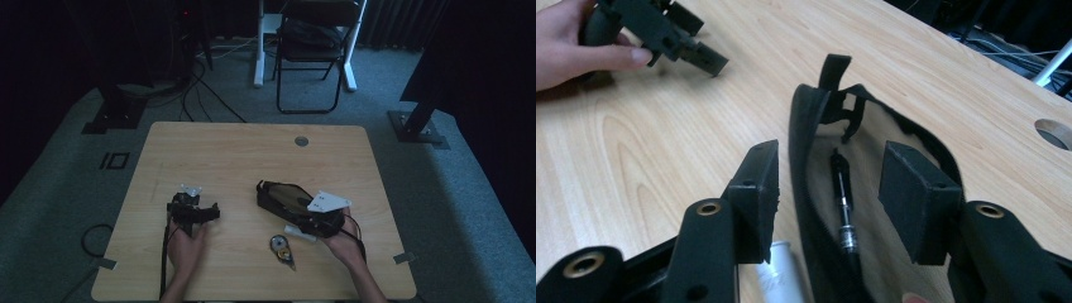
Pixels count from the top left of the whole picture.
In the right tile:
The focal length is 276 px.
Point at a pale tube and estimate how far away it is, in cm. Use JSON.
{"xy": [782, 275], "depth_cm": 15.8}
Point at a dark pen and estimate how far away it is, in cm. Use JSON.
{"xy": [842, 202], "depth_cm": 20.8}
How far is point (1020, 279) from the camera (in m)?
0.049
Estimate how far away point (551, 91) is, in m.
0.264
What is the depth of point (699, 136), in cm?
24.8
